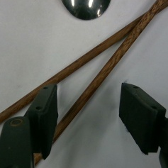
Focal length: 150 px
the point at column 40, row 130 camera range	6.6 cm
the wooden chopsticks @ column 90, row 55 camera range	11.2 cm
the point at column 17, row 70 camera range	11.5 cm
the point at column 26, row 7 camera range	11.3 cm
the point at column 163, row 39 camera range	11.3 cm
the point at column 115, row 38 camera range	11.1 cm
